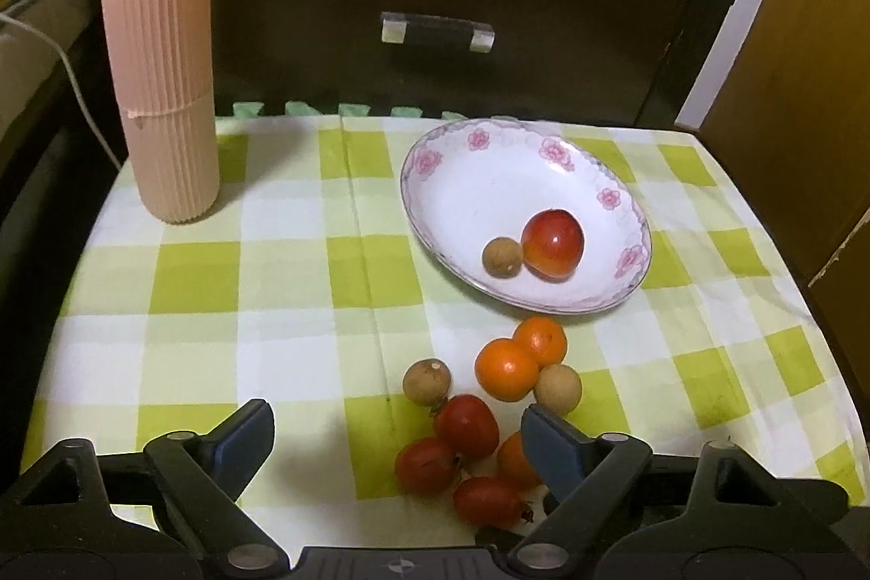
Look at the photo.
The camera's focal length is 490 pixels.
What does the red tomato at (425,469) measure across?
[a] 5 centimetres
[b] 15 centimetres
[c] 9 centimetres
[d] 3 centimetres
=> d
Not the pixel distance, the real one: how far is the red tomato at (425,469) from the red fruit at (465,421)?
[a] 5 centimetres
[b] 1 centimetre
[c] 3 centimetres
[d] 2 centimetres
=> c
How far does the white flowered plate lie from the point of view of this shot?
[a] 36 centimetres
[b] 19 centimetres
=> a
